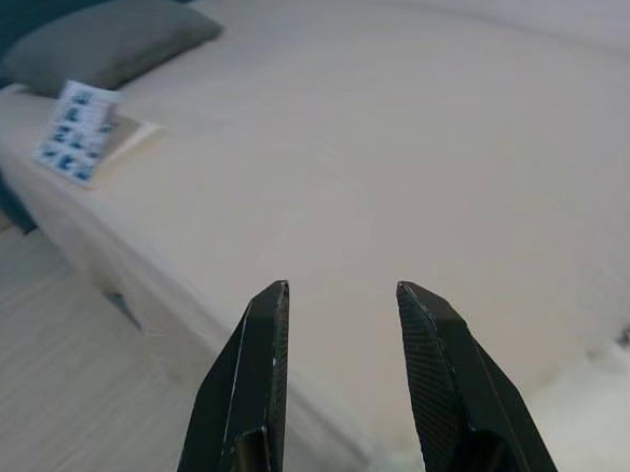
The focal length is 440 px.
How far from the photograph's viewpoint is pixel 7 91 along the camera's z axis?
39.12 inches

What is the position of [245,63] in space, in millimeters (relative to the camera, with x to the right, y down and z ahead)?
(-135, -332, 858)

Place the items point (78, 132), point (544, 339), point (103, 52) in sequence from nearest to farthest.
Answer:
point (544, 339)
point (78, 132)
point (103, 52)

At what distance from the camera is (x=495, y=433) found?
6.7 cm

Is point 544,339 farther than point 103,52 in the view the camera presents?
No

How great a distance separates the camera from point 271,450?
0.233 ft

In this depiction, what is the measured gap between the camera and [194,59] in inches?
35.76

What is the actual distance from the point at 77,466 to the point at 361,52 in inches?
36.33

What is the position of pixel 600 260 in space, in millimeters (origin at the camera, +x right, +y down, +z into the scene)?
(271, 23, 431)

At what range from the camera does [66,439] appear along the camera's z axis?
0.84 metres

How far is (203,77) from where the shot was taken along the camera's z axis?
836 mm

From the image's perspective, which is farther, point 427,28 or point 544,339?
point 427,28

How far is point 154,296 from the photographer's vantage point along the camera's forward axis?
0.49 metres

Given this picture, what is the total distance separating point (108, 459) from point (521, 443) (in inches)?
36.67

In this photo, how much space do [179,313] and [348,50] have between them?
60.9cm

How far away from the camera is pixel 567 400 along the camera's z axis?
0.31m

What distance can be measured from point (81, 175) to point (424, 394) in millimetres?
666

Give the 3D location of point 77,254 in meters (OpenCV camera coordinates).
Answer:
(-0.397, 0.032, 0.737)

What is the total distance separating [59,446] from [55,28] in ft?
2.70

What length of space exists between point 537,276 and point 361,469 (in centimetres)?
23.9

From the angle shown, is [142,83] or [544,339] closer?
[544,339]

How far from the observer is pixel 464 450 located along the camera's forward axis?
0.233ft

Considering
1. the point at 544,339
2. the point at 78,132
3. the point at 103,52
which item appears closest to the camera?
the point at 544,339
